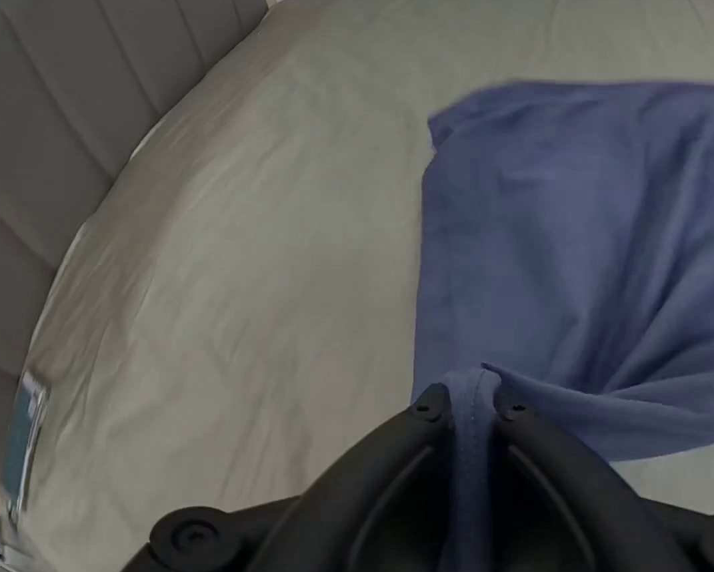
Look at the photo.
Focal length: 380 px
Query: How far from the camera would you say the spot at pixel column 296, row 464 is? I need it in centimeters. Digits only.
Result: 23.3
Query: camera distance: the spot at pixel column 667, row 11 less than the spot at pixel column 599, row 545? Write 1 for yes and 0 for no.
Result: 0
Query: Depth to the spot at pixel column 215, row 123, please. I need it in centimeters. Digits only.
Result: 48.7
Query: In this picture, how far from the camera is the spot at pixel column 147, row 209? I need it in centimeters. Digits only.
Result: 43.3
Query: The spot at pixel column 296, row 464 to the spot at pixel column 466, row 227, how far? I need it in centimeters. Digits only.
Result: 19.6
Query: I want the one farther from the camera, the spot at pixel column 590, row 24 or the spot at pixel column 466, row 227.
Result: spot at pixel column 590, row 24
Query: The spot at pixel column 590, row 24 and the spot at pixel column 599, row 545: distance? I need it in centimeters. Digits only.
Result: 62.4
